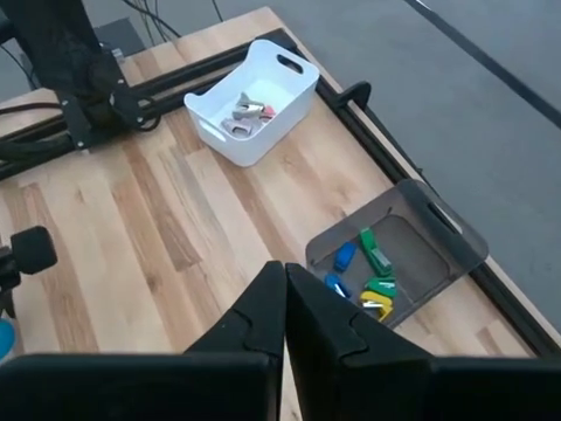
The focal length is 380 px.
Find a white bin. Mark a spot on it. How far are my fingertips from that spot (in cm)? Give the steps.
Where the fingertips would meet: pixel (284, 276), depth ~ 10.9 cm
White bin: pixel (275, 76), depth ~ 68.1 cm
Forward = object depth - fingertip depth = 68.1 - 10.9 = 57.2 cm
Right of the fingertips ~ 3.9 cm
Down from the fingertips ~ -26.1 cm
Distance = sqrt(forward**2 + right**2 + down**2) = sqrt(57.2**2 + 3.9**2 + (-26.1)**2) = 63.0 cm
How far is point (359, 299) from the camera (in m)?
0.509
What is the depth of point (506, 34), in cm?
200.3
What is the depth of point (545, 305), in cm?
132.5
